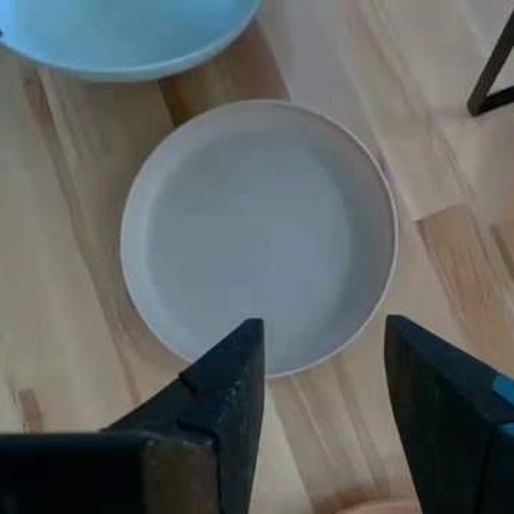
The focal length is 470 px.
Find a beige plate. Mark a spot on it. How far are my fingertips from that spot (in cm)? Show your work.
Where the fingertips would meet: at (327, 337), depth ≈ 10.9 cm
Beige plate: at (261, 234), depth ≈ 32.7 cm
Forward = object depth - fingertip depth = 32.7 - 10.9 = 21.8 cm
Right of the fingertips ≈ -2.5 cm
Down from the fingertips ≈ -3.5 cm
Total distance = sqrt(forward^2 + right^2 + down^2) = sqrt(21.8^2 + (-2.5)^2 + (-3.5)^2) = 22.2 cm
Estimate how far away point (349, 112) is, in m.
0.33
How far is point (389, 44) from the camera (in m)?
0.33
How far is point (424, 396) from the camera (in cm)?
8.1
